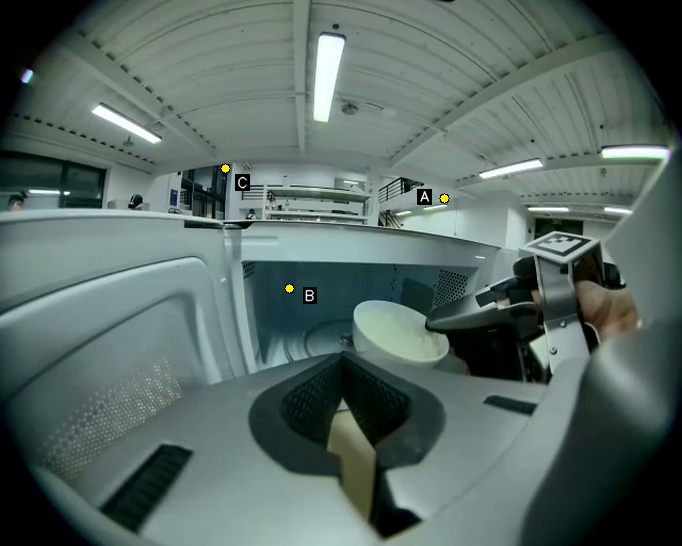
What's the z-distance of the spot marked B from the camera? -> Approximately 0.39 meters.
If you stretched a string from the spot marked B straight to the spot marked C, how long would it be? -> Approximately 6.58 meters.
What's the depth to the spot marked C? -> Approximately 4.27 meters.
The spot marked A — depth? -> Approximately 4.57 meters.
